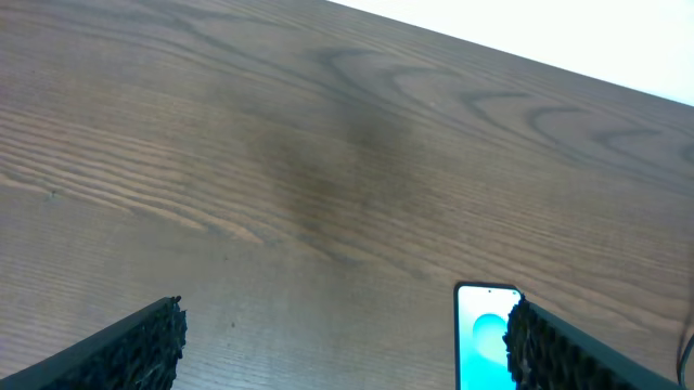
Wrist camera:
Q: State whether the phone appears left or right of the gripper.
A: right
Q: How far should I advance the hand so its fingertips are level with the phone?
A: ~8.6 in
